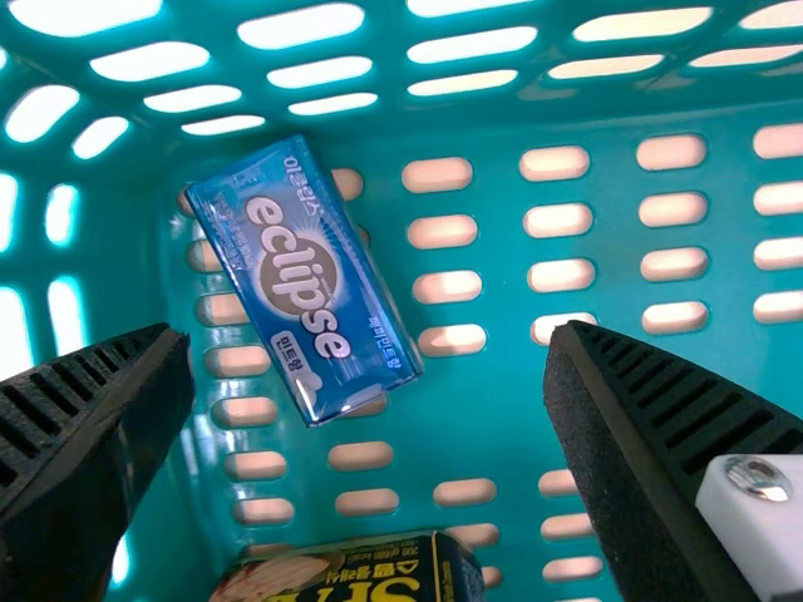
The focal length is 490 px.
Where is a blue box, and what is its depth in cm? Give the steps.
Position in the image: (289, 247)
Opposite edges: (243, 160), (369, 400)
Span in the image = sqrt((369 - 243)**2 + (400 - 160)**2) = 271 px
Actual span ~ 7.7 cm
Depth = focal length * actual span / span in the image = 490 * 7.7 / 271 = 13.9 cm
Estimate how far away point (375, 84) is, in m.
0.122
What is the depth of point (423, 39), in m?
0.101
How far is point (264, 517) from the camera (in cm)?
17.1
